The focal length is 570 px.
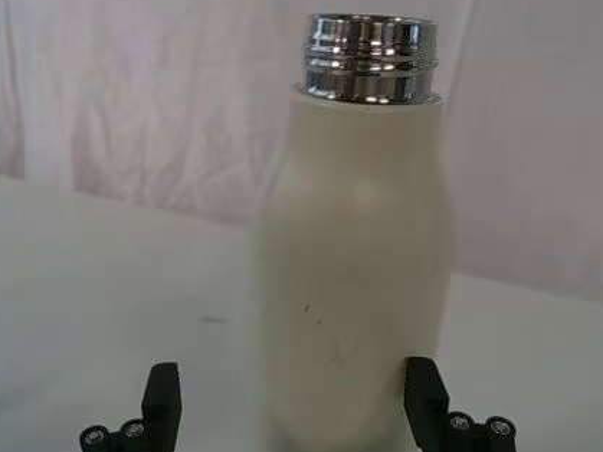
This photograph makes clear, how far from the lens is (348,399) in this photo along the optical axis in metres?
0.18

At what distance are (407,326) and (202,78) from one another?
487mm

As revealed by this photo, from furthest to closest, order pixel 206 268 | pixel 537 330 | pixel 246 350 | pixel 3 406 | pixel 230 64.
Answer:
pixel 230 64 > pixel 206 268 > pixel 537 330 > pixel 246 350 > pixel 3 406

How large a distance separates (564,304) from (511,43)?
223 millimetres

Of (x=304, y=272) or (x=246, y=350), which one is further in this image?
(x=246, y=350)

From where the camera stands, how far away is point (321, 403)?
0.17 metres

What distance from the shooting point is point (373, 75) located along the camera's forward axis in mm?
142

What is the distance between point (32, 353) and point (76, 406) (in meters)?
0.07

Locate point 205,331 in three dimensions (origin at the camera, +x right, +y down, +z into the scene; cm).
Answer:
(-6.9, 7.5, 40.6)

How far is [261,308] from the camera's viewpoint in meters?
0.17

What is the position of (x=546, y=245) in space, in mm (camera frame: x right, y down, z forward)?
(227, 18, 540)

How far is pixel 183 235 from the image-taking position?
0.56 metres

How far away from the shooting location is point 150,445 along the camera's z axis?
0.15m

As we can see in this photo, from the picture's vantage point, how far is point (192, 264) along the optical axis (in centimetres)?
50.0

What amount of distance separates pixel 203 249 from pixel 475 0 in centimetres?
32.7

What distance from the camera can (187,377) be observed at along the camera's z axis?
35.7 cm

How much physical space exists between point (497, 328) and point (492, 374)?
0.198 feet

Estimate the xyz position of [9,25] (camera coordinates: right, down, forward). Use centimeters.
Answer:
(-36.1, -24.8, 66.6)

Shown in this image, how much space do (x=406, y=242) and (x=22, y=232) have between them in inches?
19.31

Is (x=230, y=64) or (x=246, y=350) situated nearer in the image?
(x=246, y=350)

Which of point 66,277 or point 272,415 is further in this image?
point 66,277

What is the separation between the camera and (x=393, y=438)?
182 mm

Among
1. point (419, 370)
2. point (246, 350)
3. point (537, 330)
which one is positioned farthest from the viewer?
point (537, 330)
